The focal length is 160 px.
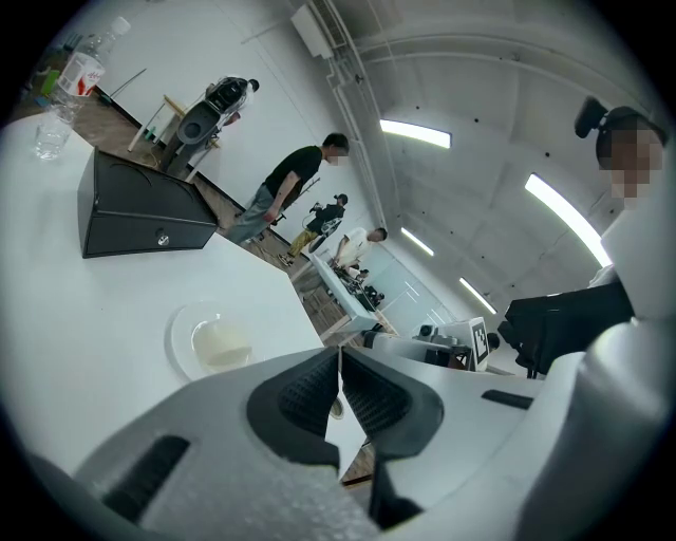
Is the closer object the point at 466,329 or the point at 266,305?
the point at 466,329

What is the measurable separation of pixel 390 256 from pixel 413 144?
319.6 cm

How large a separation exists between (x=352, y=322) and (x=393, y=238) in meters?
4.407

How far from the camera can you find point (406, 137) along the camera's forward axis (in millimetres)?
2667

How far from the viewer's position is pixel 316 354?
9.4 centimetres

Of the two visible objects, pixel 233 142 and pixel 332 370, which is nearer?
pixel 332 370

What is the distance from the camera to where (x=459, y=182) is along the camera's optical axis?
243.8cm

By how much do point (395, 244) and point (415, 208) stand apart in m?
1.290

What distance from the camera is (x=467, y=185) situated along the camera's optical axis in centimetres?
233.9

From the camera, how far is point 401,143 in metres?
2.865

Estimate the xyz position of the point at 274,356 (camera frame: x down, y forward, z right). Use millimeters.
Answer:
(166, 270, -120)

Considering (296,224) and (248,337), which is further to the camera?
(296,224)

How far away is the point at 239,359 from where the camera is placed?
0.665 ft

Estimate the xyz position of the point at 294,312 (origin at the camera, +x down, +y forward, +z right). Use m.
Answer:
(0.130, 0.466, -0.131)

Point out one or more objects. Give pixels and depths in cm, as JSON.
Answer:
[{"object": "person", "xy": [286, 185], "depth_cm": 111.1}, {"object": "plate", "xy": [211, 339], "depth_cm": 18.5}]

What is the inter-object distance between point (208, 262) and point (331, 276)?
4.247 feet

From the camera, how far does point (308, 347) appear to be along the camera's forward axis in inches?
15.47

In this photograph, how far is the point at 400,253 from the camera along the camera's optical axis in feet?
16.001
